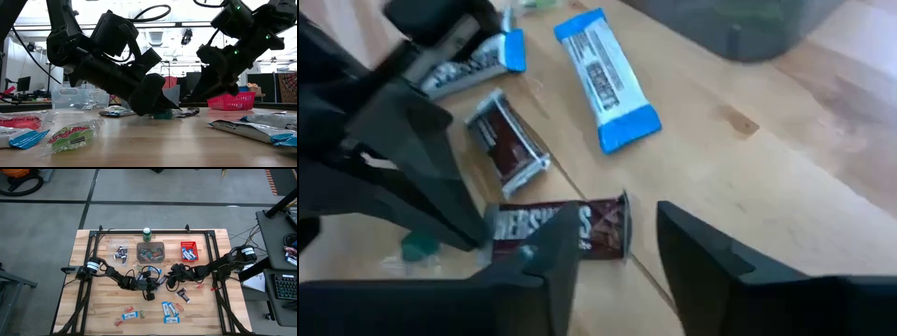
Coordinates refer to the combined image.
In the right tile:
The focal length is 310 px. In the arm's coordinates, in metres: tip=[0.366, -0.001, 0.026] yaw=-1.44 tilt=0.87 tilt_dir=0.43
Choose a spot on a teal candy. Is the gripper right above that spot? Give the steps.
Teal candy: pixel (417, 247)
Where the gripper would land: (644, 237)
Error right in the image ≈ -0.117 m
Error up in the image ≈ -0.001 m
Image right, in the arm's axes = (cos(yaw), sin(yaw)) = (cos(-1.44), sin(-1.44)) = (0.130, -0.991)
Image up, in the arm's axes = (-sin(yaw), cos(yaw)) = (0.991, 0.130)
Move = error right * image right + error up * image up = -0.117 * (0.130, -0.991) + (-0.001) * (0.991, 0.130) = (-0.016, 0.116) m
Goal = tip + move = (0.366, -0.001) + (-0.016, 0.116) = (0.350, 0.115) m
Length of the move = sqrt((-0.016)^2 + 0.116^2) = 0.117 m
Lined up (within 0.02 m)? 0.117 >= 0.02, so no
